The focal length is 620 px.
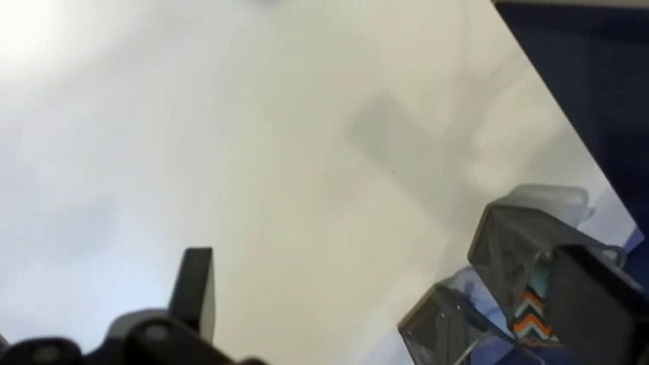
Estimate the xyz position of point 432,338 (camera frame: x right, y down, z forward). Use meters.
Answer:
(0.108, 0.159, 0.639)

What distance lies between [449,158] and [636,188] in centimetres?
30.2

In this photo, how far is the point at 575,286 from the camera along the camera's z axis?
15.1 cm

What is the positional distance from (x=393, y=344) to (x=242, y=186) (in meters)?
0.264

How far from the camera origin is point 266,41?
20.17 inches

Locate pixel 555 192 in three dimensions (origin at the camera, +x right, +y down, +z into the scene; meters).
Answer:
(0.239, 0.011, 0.676)

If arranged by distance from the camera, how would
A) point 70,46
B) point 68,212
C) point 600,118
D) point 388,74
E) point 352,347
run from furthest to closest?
point 600,118, point 352,347, point 388,74, point 68,212, point 70,46

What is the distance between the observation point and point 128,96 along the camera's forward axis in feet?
1.616

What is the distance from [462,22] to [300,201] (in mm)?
214

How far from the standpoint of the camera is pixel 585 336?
147 millimetres

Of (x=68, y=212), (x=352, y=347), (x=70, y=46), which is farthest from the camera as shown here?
(x=352, y=347)

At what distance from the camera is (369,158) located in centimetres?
58.8

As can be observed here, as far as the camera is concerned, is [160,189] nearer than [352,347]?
Yes

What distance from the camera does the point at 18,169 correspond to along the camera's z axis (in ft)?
1.589

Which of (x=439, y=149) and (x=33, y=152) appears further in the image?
(x=439, y=149)

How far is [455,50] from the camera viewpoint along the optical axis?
0.573 metres

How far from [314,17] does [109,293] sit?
1.009 ft

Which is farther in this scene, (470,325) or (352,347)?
(352,347)

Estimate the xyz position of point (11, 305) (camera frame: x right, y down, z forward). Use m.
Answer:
(-0.280, 0.110, 0.527)

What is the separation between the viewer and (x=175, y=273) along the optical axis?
56.8 centimetres

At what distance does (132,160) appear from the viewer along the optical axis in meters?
0.513

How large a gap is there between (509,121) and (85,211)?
0.405m

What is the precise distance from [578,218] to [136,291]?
0.470 m
